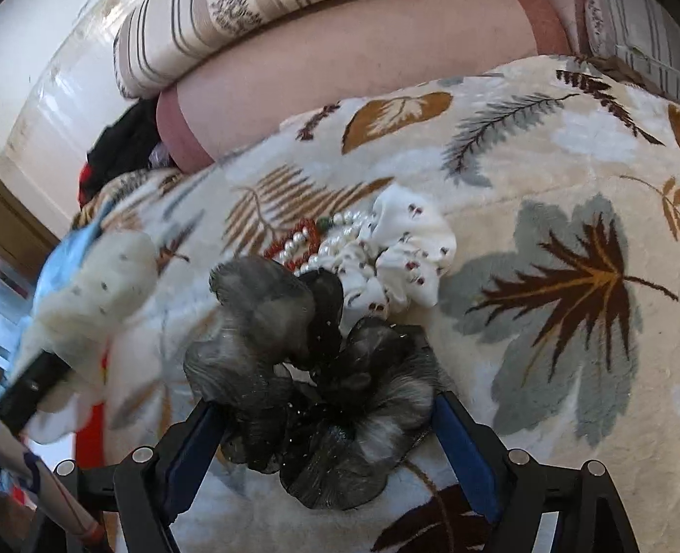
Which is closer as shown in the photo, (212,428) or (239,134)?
(212,428)

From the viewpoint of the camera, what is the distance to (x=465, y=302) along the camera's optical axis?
14.7 centimetres

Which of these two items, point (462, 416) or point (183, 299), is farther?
point (183, 299)

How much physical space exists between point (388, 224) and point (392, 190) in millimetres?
19

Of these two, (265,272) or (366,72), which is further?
(366,72)

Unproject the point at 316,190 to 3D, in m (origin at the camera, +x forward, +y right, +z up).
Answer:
(0.257, -0.020, 0.076)

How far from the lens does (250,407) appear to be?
0.308ft

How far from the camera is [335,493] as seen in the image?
92mm

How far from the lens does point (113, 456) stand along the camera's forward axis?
160 mm

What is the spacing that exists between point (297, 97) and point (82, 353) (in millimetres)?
464

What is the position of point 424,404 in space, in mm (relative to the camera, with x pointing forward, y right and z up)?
(102, 32, -47)

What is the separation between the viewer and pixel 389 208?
0.149 meters

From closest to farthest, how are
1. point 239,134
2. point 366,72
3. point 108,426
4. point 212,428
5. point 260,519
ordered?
1. point 212,428
2. point 260,519
3. point 108,426
4. point 366,72
5. point 239,134

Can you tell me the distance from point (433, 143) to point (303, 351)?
22.4 centimetres

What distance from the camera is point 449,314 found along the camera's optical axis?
0.481 feet

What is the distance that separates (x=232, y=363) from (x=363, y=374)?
0.048 m

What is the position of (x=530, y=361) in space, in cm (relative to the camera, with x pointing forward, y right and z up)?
(11.5, 8.9, -3.7)

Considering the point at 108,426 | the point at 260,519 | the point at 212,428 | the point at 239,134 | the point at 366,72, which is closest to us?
the point at 212,428

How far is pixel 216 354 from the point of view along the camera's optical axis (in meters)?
0.094

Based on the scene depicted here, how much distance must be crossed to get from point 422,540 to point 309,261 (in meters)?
0.159

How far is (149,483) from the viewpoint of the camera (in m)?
0.053

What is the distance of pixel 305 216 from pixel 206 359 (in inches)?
6.52

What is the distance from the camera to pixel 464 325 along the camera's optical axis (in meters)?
0.140
